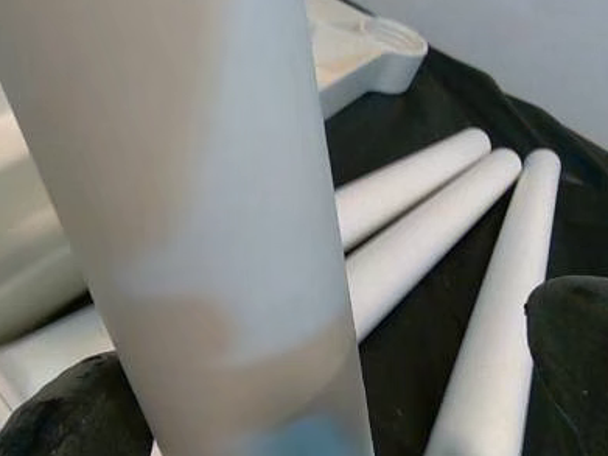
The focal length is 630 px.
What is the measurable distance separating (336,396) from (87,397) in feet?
0.107

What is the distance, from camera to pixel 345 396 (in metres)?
0.087

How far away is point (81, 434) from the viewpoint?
0.069 meters

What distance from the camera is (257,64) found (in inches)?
2.46

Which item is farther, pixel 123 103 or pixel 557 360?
pixel 557 360

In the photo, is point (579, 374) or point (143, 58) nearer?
point (143, 58)

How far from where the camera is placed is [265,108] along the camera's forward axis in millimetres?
64

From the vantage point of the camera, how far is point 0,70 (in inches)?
2.59

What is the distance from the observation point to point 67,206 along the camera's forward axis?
0.071 m

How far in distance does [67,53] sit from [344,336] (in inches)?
1.91

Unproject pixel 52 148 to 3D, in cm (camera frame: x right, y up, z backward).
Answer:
(-2.7, 0.8, -6.7)

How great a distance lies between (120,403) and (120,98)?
0.040 m

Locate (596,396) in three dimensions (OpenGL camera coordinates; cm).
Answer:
(3.8, -2.2, -8.1)

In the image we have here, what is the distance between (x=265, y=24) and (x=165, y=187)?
19mm

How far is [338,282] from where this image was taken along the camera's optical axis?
0.080 metres

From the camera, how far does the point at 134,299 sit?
0.242 feet

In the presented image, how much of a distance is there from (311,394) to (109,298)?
29mm

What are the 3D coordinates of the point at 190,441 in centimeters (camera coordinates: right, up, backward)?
(-1.5, -2.9, -8.2)

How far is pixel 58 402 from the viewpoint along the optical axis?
73mm

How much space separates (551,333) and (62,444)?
2.76 inches
